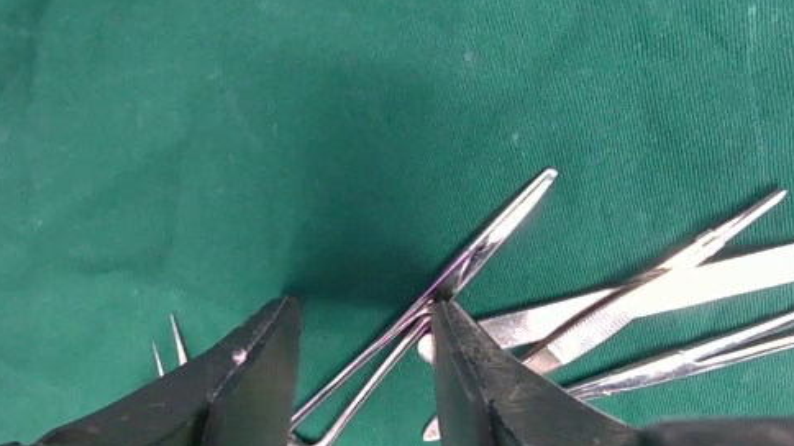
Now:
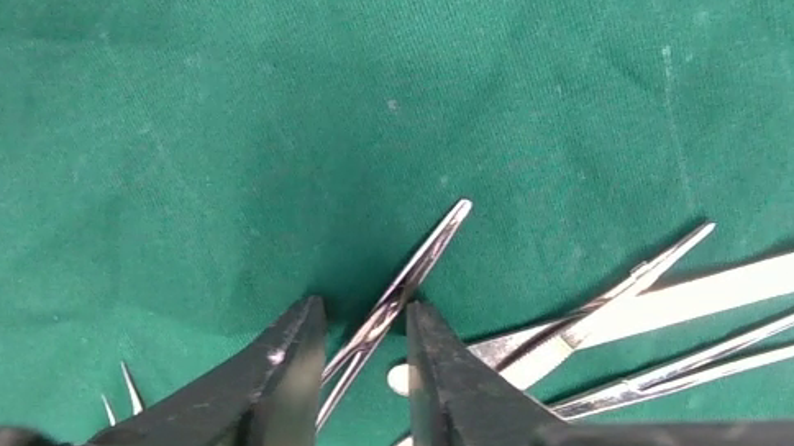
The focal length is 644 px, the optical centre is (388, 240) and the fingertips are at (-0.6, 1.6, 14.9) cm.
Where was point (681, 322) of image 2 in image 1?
[739, 294]
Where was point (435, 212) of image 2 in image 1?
[505, 170]
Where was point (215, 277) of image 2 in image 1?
[274, 230]
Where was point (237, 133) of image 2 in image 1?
[308, 80]
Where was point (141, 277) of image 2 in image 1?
[198, 228]
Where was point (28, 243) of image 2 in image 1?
[86, 189]
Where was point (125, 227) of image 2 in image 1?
[186, 174]
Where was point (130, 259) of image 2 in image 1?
[188, 209]
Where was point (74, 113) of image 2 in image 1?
[143, 55]
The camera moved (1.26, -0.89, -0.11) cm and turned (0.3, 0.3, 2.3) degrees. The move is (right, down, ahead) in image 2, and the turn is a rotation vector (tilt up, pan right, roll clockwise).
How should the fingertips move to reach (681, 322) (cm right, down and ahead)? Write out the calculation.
In image 1: (739, 294)
Lens distortion: small
Corrected for the turn = (739, 294) rotated by (-0.3, -0.3, -2.3) degrees = (737, 283)
Shift in x = 737 - 681 = 56 px
Pixels from centre = 737 - 388 = 349 px
Depth = (focal length * move right - pixels from centre * move ahead) / shift = (644 * 1.26 - 349 * (-0.11)) / 56 = (811.44 - (-38.39)) / 56 = 849.83 / 56 = 15.2 cm
Right of the camera = (x - centre x) * depth / focal length = (681 - 388) * 15.2 / 644 = 6.9 cm
Down from the camera = (y - centre y) * depth / focal length = (322 - 240) * 15.2 / 644 = 1.9 cm
From the fingertips = (right, down, depth) - fingertips = (6.9, 1.9, 15.2) - (-0.6, 1.6, 14.9) = (7.5, 0.3, 0.3) cm
Between the fingers? no
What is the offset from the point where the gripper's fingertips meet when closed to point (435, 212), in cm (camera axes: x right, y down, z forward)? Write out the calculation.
In image 1: (505, 170)
Lens distortion: small
Corrected for the turn = (505, 170) rotated by (-0.3, -0.3, -2.3) degrees = (499, 169)
Shift in x = 499 - 435 = 64 px
Pixels from centre = 499 - 388 = 111 px
Depth = (focal length * move right - pixels from centre * move ahead) / shift = (644 * 1.26 - 111 * (-0.11)) / 64 = (811.44 - (-12.21)) / 64 = 823.65 / 64 = 12.9 cm
Right of the camera = (x - centre x) * depth / focal length = (435 - 388) * 12.9 / 644 = 0.9 cm
Down from the camera = (y - centre y) * depth / focal length = (212 - 240) * 12.9 / 644 = -0.6 cm
From the fingertips = (right, down, depth) - fingertips = (0.9, -0.6, 12.9) - (-0.6, 1.6, 14.9) = (1.5, -2.2, -2.0) cm
Between the fingers? no
